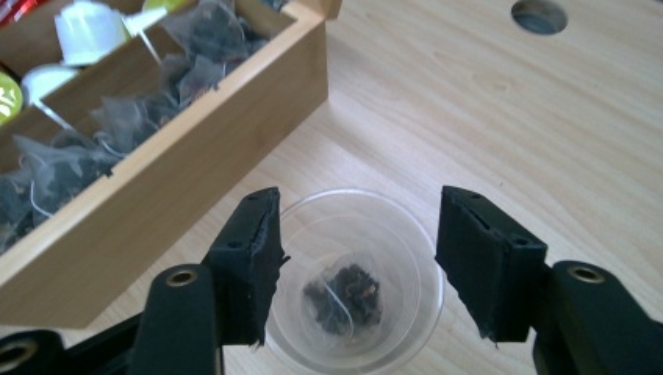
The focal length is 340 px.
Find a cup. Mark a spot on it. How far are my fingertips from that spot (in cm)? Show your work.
Where the fingertips would meet: pixel (357, 207), depth: about 11.2 cm
Cup: pixel (88, 22), depth: about 21.3 cm
Ahead = object depth - fingertip depth = 21.3 - 11.2 = 10.1 cm
Right of the fingertips: about -16.2 cm
Down from the fingertips: about -11.1 cm
Straight-line distance = sqrt(ahead^2 + right^2 + down^2) = sqrt(10.1^2 + (-16.2)^2 + (-11.1)^2) = 22.1 cm
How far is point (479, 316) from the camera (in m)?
0.078
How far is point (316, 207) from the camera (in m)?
0.229
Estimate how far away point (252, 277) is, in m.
0.071
